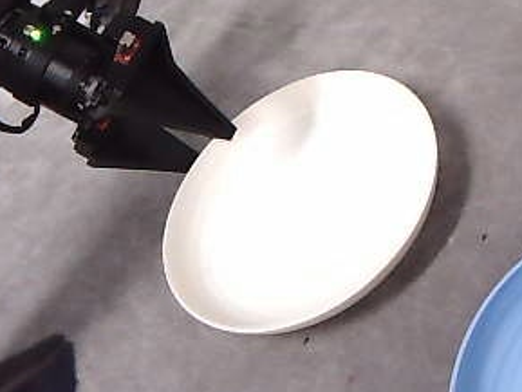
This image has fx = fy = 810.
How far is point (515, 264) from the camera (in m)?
0.41
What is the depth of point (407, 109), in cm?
51.8
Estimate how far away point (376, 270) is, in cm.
45.6
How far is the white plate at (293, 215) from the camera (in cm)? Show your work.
Actual size ≈ 19.4 cm
Opposite edges: (189, 312), (416, 97)
Size in the image = sqrt((416 - 189)^2 + (312 - 97)^2) = 313 px
Distance = focal length * actual size / size in the image = 810 * 19.4 / 313 = 50.2 cm
